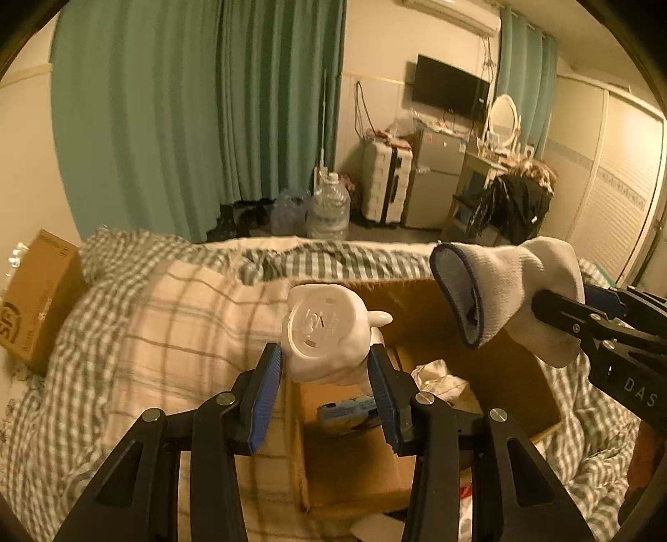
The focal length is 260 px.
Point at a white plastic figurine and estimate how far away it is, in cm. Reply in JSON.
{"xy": [323, 346], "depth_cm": 11.1}
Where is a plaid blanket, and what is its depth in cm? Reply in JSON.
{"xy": [188, 325], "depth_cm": 25.4}
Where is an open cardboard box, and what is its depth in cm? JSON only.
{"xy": [354, 471], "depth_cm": 19.4}
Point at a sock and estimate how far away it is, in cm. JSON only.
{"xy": [500, 300], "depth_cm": 10.9}
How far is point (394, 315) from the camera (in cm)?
26.4
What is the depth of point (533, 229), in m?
1.019
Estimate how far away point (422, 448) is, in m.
0.061
